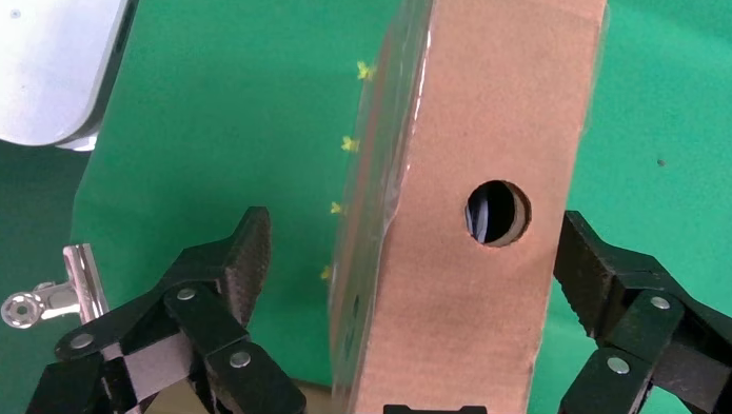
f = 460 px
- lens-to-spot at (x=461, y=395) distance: 4.8 inches
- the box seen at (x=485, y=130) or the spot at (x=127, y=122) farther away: the spot at (x=127, y=122)
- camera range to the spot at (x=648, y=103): 14.7 inches
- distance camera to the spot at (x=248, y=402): 3.0 inches
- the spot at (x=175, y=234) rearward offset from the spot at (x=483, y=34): 9.5 inches
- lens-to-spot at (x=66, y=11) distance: 21.3 inches
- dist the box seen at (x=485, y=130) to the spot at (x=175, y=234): 11.9 inches
